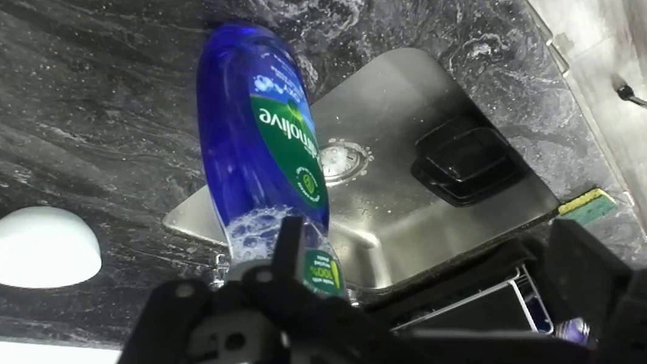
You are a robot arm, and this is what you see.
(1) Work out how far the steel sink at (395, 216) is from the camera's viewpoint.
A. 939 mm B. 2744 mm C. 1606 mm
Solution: A
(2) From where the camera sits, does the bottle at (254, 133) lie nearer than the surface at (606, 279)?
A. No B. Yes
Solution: A
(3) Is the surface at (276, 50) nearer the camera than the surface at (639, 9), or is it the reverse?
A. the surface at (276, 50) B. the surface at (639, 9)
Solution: A
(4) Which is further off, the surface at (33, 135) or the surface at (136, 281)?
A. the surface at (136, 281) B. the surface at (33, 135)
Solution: A
